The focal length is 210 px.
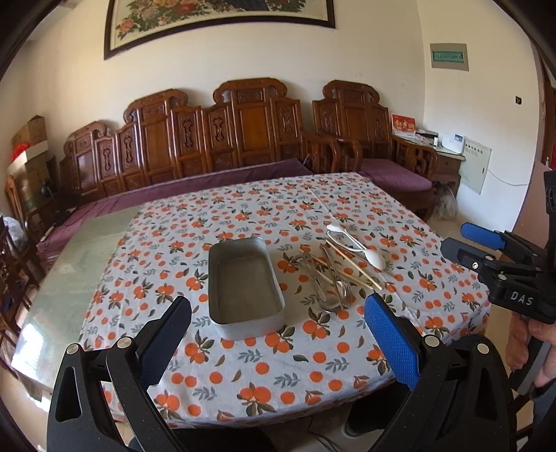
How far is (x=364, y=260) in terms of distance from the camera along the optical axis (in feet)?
1.528

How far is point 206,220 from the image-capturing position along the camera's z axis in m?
0.641

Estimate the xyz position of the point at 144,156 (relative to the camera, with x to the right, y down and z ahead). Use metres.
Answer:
(-0.972, -0.580, 1.261)

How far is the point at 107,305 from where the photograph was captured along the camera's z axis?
1.201 ft

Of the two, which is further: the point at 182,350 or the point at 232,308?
the point at 232,308

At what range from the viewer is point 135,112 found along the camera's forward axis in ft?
3.641

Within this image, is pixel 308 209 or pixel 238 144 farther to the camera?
pixel 238 144

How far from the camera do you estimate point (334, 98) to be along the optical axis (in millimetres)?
1359

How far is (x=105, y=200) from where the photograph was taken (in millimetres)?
1206

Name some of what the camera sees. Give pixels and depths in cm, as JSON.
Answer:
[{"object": "metal tray", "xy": [245, 285], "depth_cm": 42.4}]

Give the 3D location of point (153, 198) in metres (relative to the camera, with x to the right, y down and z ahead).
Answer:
(-0.747, -0.230, 1.122)

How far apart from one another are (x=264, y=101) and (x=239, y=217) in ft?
3.629

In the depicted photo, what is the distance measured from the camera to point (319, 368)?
0.278m

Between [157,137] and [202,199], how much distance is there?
3.057 feet

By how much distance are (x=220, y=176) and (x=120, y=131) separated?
3.006 feet

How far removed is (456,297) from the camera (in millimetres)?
341

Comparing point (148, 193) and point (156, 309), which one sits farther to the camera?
point (148, 193)

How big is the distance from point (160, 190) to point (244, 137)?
0.677 m
